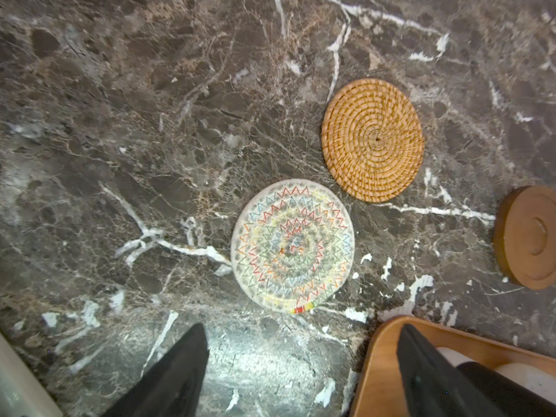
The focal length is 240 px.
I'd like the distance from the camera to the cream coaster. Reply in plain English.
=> It's 20.3 centimetres away.
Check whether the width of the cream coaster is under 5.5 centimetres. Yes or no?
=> No.
